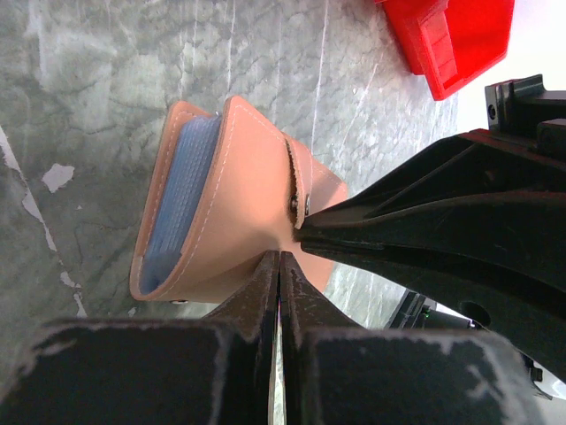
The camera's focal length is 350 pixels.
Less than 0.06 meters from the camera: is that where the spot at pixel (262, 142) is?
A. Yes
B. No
B. No
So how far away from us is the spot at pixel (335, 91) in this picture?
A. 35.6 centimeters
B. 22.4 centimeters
B. 22.4 centimeters
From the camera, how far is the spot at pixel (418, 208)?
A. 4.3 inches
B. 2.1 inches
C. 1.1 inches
A. 4.3 inches
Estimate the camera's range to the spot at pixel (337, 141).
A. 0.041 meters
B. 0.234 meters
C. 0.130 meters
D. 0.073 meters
B. 0.234 meters
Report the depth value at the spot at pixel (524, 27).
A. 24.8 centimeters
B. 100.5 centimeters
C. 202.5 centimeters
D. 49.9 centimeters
D. 49.9 centimeters
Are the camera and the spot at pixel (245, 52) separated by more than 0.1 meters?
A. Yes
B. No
A. Yes
